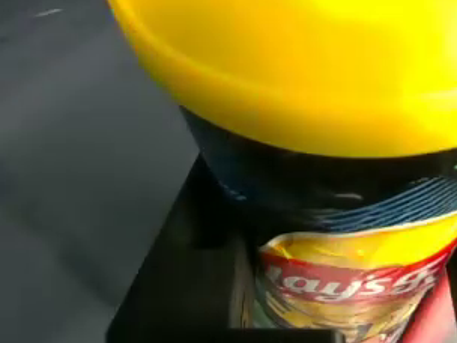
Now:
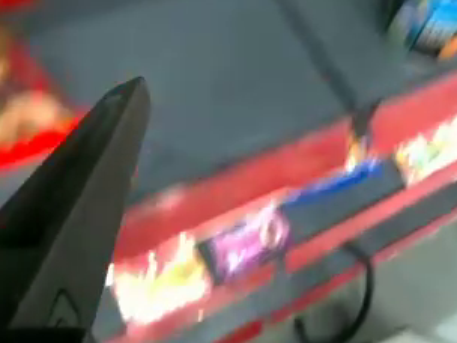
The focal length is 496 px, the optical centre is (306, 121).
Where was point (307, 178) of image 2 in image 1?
out of view
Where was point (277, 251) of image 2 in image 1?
out of view
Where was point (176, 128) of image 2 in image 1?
out of view
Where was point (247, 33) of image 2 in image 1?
out of view
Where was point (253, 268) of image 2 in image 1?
out of view
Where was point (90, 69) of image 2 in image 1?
out of view
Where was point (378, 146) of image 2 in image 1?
out of view
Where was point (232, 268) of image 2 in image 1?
out of view
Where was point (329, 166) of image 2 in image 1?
out of view
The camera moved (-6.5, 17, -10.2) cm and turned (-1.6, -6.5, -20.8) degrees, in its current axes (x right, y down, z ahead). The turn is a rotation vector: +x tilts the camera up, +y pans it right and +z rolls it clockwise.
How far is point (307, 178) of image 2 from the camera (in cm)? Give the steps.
Same point in image 1: out of view, so can't triangulate
Depth by eye: about 35.2 cm
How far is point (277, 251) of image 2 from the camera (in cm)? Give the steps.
Same point in image 1: out of view, so can't triangulate
Depth by eye: about 70.3 cm
